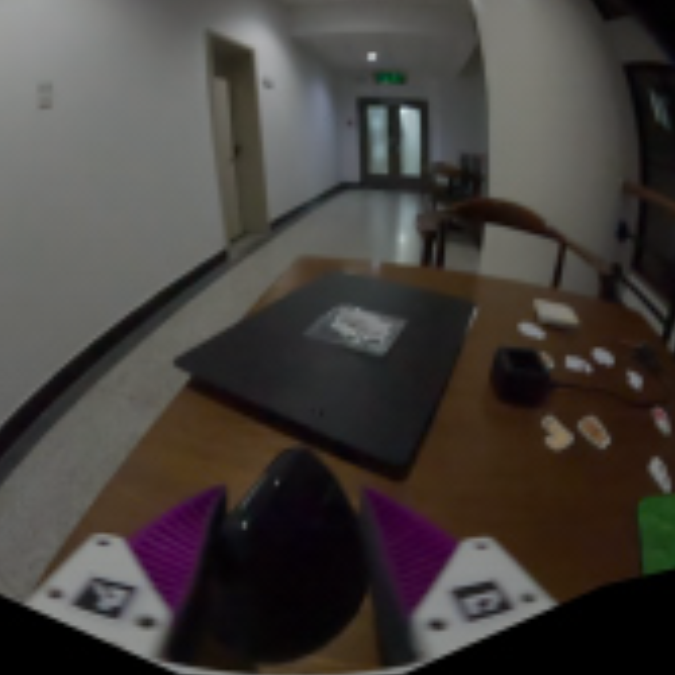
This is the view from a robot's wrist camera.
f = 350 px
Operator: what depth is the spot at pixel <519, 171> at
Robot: 1.30 m
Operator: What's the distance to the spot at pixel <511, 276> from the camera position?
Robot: 1.62 m
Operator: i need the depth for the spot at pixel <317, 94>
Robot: 4.27 m
